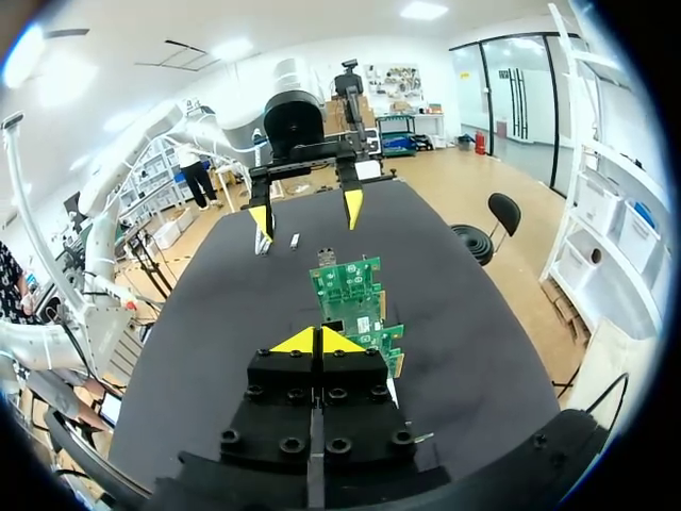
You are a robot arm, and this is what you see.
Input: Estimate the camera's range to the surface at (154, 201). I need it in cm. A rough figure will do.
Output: 331
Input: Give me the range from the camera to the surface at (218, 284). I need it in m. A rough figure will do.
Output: 0.45
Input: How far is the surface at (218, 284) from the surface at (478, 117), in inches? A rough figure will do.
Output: 188
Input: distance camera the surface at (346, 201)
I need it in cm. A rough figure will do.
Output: 24
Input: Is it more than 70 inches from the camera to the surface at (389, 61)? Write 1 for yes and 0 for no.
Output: 1
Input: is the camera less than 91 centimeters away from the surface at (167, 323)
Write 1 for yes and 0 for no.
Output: 1
